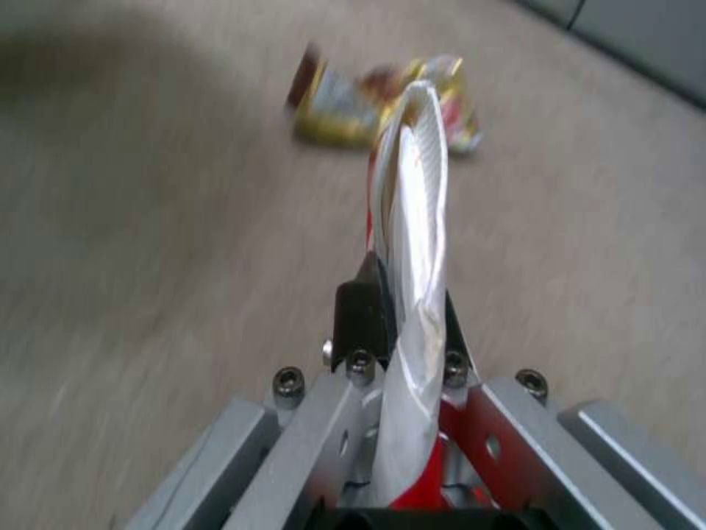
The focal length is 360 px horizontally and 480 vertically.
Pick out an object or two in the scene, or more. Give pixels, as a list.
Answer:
- gold wrapper (368, 110)

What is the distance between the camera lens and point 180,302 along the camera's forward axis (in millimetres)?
200

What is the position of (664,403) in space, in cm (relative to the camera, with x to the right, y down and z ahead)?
(22.4, 7.5, 25.6)

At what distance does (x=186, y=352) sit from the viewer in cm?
18.7

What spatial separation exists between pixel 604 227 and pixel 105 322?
409 mm

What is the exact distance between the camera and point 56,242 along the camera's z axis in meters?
0.20

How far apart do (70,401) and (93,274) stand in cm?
5.4

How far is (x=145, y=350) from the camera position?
183 mm

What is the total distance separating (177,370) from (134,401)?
0.070ft

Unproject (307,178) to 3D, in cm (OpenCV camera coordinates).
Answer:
(-3.6, -4.9, 27.4)

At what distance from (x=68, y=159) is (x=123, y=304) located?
98 millimetres

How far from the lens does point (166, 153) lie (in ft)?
0.84

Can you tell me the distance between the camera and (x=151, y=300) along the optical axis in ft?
0.64

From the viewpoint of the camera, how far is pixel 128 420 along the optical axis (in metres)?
0.17

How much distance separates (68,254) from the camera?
198 millimetres
